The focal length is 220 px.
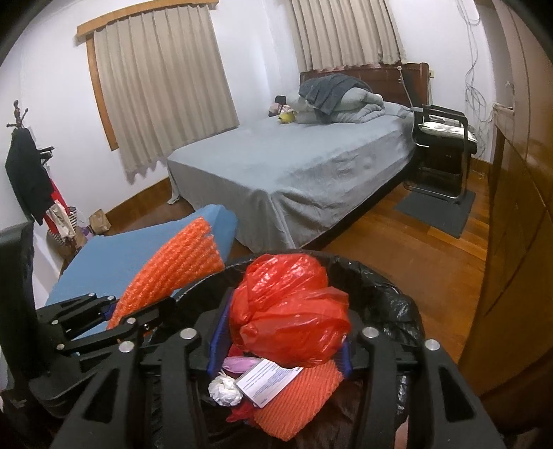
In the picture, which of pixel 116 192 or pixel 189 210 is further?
pixel 116 192

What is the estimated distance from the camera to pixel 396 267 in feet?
2.885

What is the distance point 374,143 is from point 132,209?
102.29 inches

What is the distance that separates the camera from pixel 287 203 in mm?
784

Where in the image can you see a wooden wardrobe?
[518,214]

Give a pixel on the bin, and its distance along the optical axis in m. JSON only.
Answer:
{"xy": [394, 306], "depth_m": 0.204}

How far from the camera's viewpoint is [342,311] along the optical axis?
0.278ft

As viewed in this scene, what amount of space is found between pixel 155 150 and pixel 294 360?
2.716 metres

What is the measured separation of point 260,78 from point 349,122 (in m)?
2.110

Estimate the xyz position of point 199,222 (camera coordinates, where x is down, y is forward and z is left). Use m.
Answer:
(-0.002, 0.171, 0.064)

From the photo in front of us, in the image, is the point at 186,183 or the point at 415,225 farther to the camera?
the point at 186,183

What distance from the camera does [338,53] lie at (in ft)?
6.436

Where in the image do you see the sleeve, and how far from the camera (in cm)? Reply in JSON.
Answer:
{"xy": [175, 264], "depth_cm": 15.4}

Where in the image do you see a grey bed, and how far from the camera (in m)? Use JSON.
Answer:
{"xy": [299, 164], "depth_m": 0.841}

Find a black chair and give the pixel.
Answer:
(444, 150)

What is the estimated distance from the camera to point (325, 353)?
0.074m

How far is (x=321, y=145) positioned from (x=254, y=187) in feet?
1.548

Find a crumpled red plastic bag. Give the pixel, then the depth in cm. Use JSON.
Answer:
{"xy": [292, 313], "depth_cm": 8.3}

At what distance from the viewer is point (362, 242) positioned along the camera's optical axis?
105.9cm

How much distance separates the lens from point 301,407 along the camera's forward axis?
0.658ft

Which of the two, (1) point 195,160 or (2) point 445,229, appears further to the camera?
(1) point 195,160

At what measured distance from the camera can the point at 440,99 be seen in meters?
1.455

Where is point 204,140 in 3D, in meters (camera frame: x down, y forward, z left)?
(-0.832, 1.947, 0.705)
